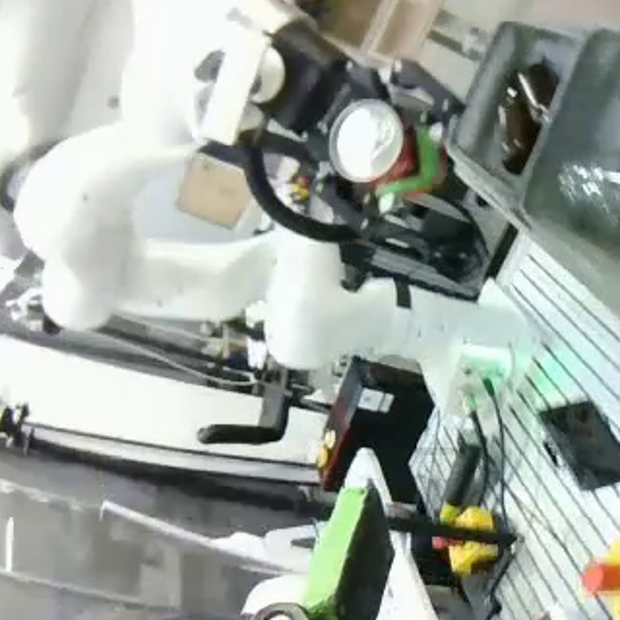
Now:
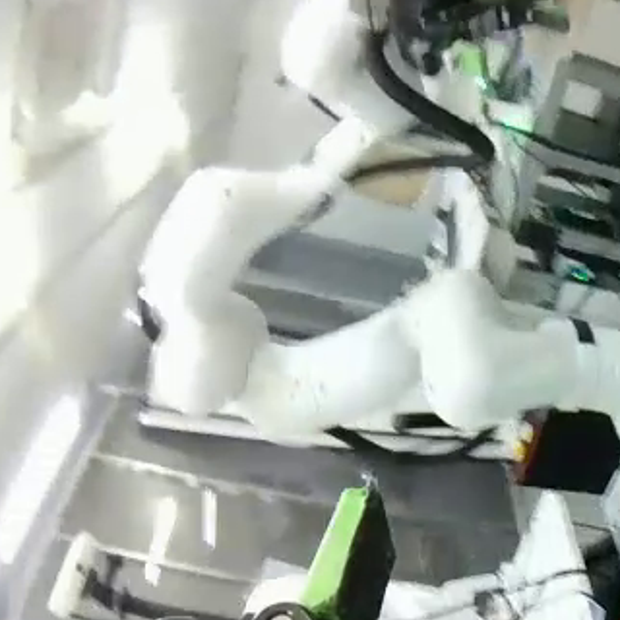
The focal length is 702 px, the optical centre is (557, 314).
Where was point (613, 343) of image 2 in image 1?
[425, 305]
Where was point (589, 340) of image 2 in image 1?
[406, 303]
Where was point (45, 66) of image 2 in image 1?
out of view
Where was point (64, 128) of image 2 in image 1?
out of view
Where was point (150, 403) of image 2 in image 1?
out of view
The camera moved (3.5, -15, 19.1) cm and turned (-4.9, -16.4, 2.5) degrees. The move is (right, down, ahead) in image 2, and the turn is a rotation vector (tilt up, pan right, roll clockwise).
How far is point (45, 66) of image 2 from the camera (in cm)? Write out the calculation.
In image 1: out of view, so can't triangulate
Depth by eye ≈ 239.6 cm
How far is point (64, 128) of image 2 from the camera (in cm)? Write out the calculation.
In image 1: out of view, so can't triangulate
Depth by eye ≈ 267.1 cm
